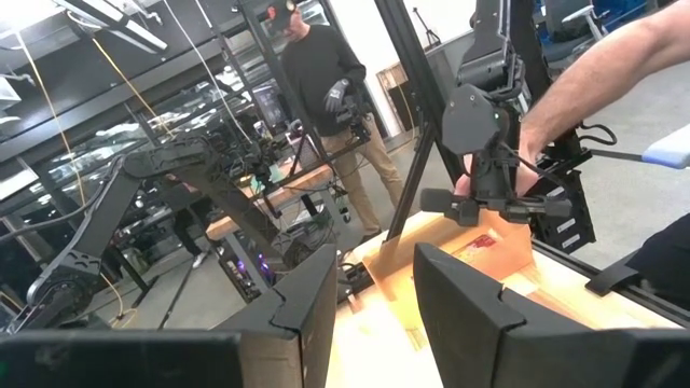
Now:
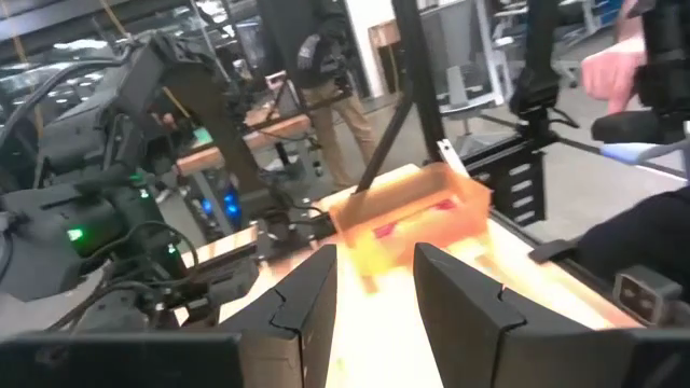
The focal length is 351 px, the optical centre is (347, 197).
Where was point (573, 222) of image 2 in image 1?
[625, 240]
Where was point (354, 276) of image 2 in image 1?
[398, 329]
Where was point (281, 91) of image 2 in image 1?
[301, 145]
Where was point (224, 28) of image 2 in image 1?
[243, 94]
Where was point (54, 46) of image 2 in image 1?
[96, 134]
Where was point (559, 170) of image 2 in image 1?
[598, 186]
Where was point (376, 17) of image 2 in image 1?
[383, 63]
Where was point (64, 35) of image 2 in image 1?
[102, 124]
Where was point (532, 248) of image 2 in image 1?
[588, 278]
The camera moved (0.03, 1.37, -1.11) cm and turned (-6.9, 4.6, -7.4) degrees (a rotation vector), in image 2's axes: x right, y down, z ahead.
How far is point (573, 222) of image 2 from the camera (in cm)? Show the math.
In image 1: (625, 240)
Lens distortion: small
With the camera's turn undone = (625, 240) rotated by (6.9, -4.6, 7.4) degrees = (574, 228)
Disparity in y = 228 - 222 = 6 px, too small to triangulate
Estimated depth: about 184.7 cm
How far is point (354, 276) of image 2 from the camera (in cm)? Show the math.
In image 1: (398, 329)
Lens distortion: small
With the camera's turn undone = (398, 329) rotated by (6.9, -4.6, 7.4) degrees = (354, 285)
Disparity in y = 285 - 276 = 9 px, too small to triangulate
Estimated depth: about 60.1 cm
